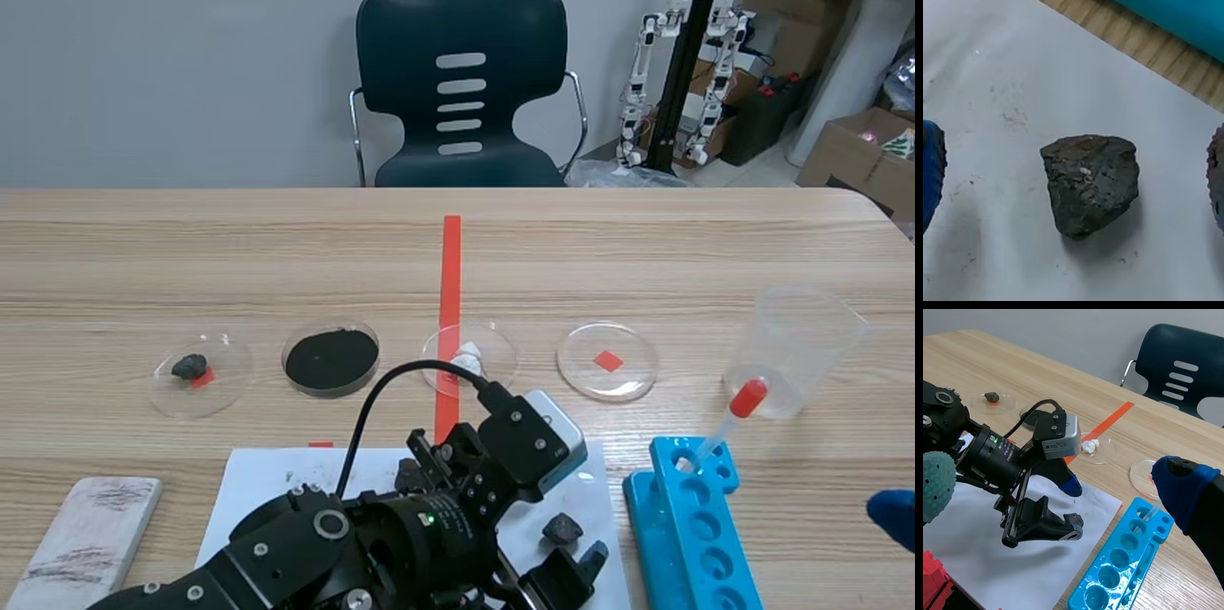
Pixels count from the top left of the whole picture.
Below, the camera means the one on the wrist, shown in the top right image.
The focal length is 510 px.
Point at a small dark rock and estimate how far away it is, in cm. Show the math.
Position in the image: (1091, 183)
Opposite edges: (1048, 193), (1138, 174)
Size in pixels = √((1138 − 1048)² + (193 − 174)²) = 92 px
True size ≈ 2.2 cm
Distance from the camera = focal length × true size / size in pixels = 510 × 2.2 / 92 = 12.2 cm
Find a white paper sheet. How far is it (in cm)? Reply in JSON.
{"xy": [1003, 94], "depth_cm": 14.2}
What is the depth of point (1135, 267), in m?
0.129
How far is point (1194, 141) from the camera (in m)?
0.140
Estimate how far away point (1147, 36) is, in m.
0.152
